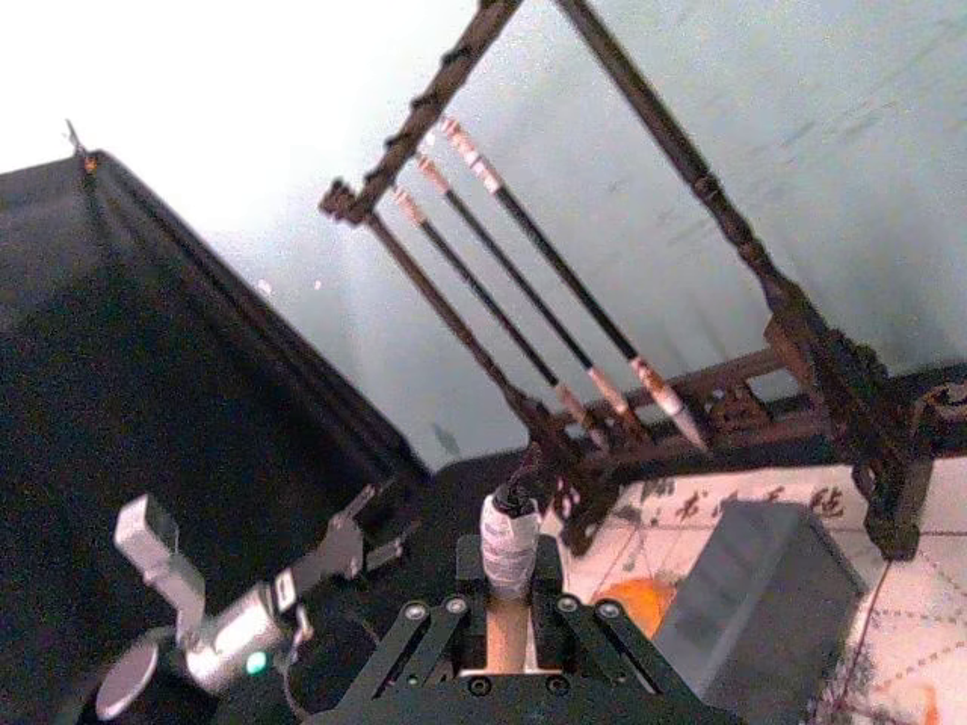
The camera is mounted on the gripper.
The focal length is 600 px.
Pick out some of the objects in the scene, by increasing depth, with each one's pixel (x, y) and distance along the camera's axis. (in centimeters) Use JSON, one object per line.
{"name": "gray box", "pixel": [768, 606], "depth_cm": 25.8}
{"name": "dark wooden brush rack", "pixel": [849, 397], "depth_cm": 30.4}
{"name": "orange object", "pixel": [645, 601], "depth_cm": 36.8}
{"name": "black curtain", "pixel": [133, 361], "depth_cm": 98.6}

